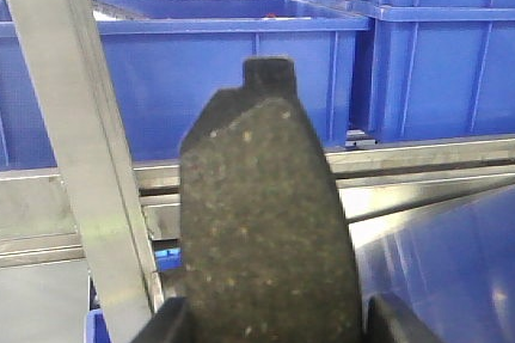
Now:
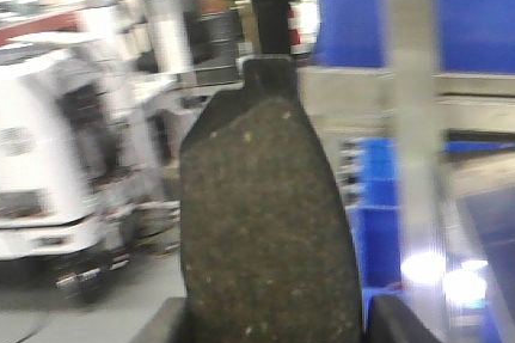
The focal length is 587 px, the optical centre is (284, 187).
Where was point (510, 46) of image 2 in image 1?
hidden
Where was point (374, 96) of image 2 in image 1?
[55, 206]
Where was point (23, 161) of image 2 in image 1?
out of view
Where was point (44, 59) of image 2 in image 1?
out of view
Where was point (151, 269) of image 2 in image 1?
out of view
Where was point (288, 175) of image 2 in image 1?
moved
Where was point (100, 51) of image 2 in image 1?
out of view
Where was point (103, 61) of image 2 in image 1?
out of view
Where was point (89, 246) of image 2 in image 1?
out of view
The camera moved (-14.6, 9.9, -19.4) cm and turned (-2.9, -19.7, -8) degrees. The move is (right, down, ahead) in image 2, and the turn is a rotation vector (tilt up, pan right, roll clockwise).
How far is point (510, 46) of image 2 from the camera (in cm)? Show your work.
Same point in image 1: hidden, so can't triangulate
Depth ≈ 89.7 cm
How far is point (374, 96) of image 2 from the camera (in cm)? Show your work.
Same point in image 1: (55, 206)
Lens distortion: small
Corrected for the turn = (55, 206) rotated by (2.9, 19.7, 8) degrees = (268, 159)
Shift in x = 268 - 374 = -106 px
Pixels from centre = 268 - 284 = -16 px
Depth = (focal length × move right - pixels from centre × move ahead) / shift = (587 × (-14.6) - (-16) × (-19.4)) / (-106) = (-8570.2 - 310.4) / (-106) = -8880.6 / (-106) = 83.8 cm
